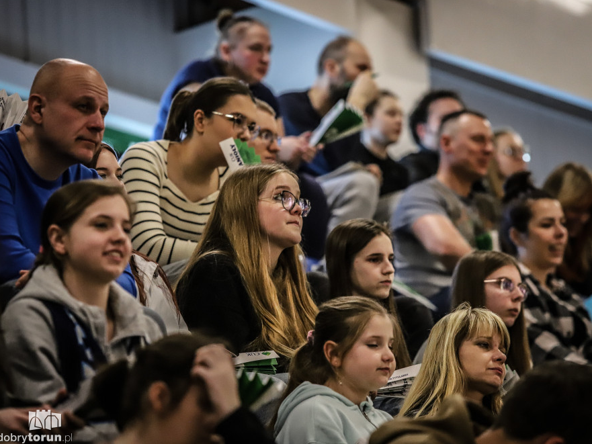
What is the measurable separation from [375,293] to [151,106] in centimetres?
621

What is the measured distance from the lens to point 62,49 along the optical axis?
11.1 metres

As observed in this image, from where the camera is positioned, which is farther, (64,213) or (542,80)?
(542,80)

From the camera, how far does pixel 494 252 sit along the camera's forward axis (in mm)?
6772

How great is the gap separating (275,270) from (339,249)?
544 millimetres

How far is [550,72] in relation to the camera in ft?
45.7

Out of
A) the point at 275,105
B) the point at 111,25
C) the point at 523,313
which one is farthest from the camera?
the point at 111,25

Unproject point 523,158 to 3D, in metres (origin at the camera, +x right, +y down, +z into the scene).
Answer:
(1.38, -0.38, 11.33)

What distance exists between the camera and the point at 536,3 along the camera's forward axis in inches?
542

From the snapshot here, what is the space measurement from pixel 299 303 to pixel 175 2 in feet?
23.3

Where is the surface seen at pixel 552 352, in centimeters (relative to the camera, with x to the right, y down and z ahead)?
(98, 50, 712)

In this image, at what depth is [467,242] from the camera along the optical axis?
849cm

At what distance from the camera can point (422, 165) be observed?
32.5ft

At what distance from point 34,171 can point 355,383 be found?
3.30ft

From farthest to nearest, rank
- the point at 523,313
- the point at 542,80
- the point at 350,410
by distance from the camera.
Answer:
the point at 542,80 > the point at 523,313 > the point at 350,410

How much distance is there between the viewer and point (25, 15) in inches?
425

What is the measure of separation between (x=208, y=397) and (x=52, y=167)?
173 cm

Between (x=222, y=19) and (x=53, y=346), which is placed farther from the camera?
(x=222, y=19)

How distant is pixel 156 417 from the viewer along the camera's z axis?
3281mm

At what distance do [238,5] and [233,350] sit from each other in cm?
752

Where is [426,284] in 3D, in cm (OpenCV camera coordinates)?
(57, 27, 811)

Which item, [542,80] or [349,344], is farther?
[542,80]

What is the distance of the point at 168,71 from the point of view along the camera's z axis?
12475 mm
